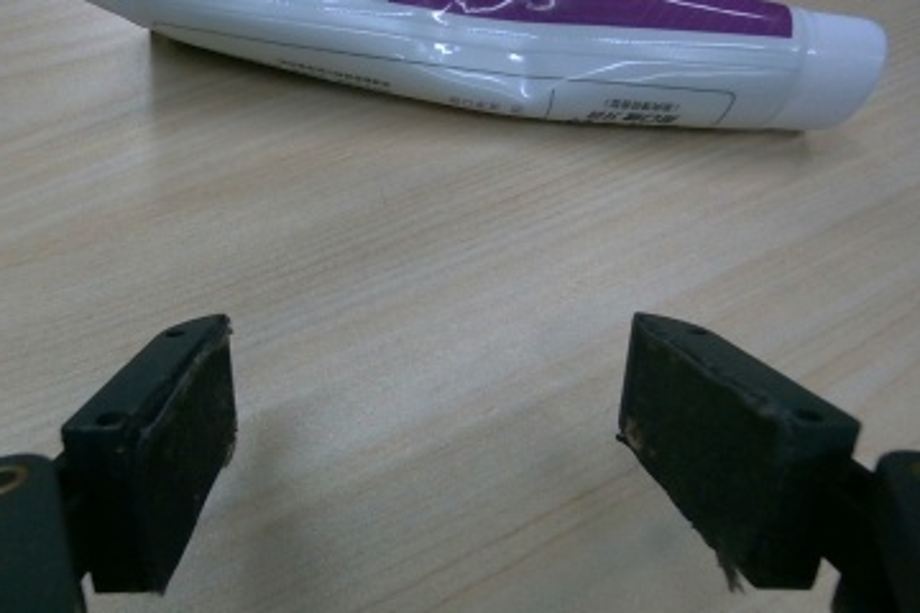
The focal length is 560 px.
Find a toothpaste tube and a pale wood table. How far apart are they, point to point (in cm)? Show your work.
Toothpaste tube: pixel (509, 52), depth ≈ 14.6 cm
Pale wood table: pixel (231, 231), depth ≈ 13.8 cm
Gap in the image plane ≈ 8.7 cm
Depth gap = 14.6 - 13.8 = 0.8 cm
Distance = √(gap in the image plane² + depth gap²) = √(8.7² + 0.8²) = 8.7 cm
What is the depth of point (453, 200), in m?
0.146
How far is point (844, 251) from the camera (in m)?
0.140
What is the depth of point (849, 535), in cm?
6.3
